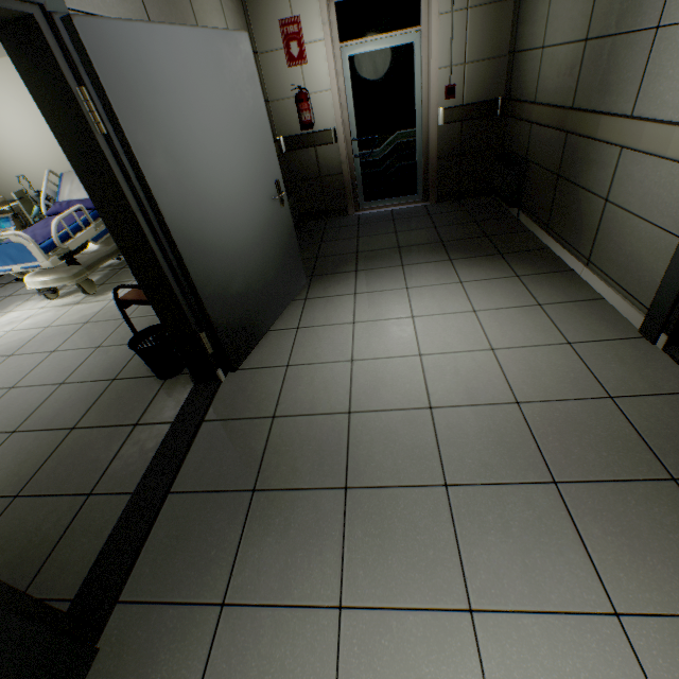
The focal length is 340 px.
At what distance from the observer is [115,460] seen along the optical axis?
214 centimetres

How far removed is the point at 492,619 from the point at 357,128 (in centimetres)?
533

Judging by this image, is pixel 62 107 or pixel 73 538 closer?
pixel 62 107

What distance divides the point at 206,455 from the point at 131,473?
0.46 m

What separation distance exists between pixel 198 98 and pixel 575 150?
2.99 m

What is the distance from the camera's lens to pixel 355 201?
209 inches

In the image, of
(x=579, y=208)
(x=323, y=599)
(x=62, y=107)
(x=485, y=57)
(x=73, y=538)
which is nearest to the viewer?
(x=323, y=599)

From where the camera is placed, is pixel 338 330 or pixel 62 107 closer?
pixel 62 107

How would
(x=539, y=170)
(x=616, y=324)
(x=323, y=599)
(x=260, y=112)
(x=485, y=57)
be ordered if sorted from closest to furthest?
(x=323, y=599), (x=616, y=324), (x=260, y=112), (x=539, y=170), (x=485, y=57)

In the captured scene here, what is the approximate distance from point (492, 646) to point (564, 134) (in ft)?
12.3

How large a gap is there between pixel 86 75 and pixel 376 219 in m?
3.89

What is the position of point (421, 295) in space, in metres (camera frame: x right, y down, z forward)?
(0.75, -0.40, 3.12)

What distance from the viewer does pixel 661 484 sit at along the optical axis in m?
1.53

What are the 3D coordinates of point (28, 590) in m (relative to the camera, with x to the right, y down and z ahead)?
(-1.47, 1.18, 1.60)

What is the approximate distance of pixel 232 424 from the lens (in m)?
2.22

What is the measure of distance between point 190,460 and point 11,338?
329cm

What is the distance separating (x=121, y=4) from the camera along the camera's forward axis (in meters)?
1.87

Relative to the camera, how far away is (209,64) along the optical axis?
7.00 feet

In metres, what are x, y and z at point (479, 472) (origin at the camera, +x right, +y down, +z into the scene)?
(0.70, 0.67, 1.71)

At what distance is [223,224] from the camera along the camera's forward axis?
2.36m

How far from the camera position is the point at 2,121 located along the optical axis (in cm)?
484

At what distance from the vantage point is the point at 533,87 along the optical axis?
11.6 feet

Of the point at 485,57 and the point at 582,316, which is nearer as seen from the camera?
the point at 582,316
